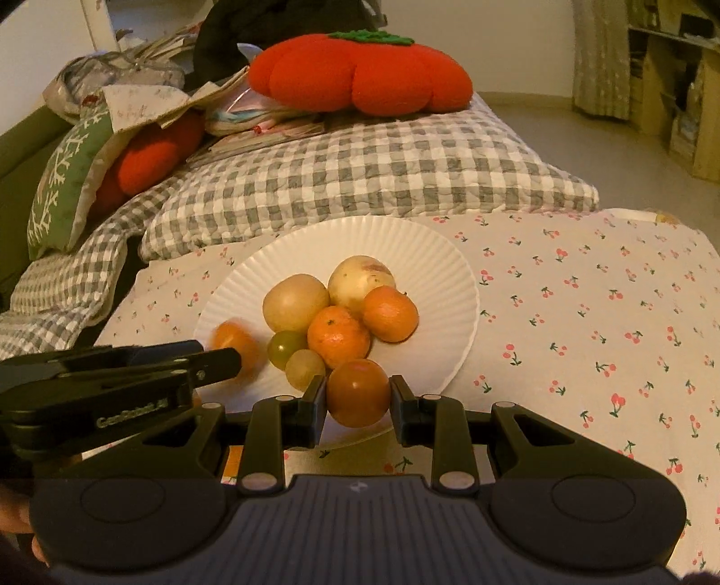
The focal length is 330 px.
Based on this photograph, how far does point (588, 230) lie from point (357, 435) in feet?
0.998

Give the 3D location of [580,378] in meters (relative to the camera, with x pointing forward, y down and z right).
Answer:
(0.190, 0.050, 0.153)

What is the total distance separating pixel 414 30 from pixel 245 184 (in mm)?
1962

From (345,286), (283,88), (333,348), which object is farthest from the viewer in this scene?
(283,88)

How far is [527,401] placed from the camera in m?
0.192

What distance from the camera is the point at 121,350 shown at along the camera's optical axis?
165 mm

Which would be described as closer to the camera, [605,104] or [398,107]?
[398,107]

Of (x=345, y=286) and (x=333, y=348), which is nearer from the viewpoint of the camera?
(x=333, y=348)

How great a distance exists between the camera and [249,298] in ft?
0.895

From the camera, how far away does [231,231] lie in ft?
1.285

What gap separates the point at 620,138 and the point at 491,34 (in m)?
0.981

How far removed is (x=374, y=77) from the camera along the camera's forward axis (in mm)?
360

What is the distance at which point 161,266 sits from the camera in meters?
0.408

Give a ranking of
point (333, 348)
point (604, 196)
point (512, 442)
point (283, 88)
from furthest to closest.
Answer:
point (604, 196)
point (283, 88)
point (333, 348)
point (512, 442)

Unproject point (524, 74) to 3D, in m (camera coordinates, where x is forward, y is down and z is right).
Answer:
(1.542, -1.461, 1.059)

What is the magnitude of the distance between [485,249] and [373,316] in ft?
0.495

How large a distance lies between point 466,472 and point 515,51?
7.620 feet

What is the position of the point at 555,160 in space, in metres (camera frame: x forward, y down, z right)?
(1.169, -0.630, 0.857)

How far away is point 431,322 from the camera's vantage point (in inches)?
8.41

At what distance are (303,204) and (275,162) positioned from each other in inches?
3.24

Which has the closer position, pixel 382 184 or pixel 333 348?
pixel 333 348

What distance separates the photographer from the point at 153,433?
68 millimetres

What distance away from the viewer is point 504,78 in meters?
1.609
